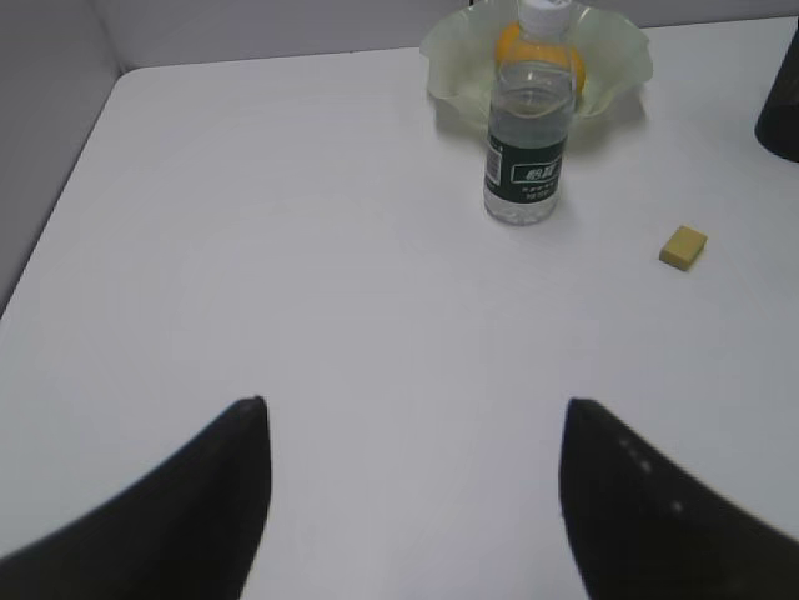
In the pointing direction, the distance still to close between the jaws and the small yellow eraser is thirteen inches.
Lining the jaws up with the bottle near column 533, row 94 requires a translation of three inches to the right and two inches up.
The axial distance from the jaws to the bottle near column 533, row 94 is thirteen inches.
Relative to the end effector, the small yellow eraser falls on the right.
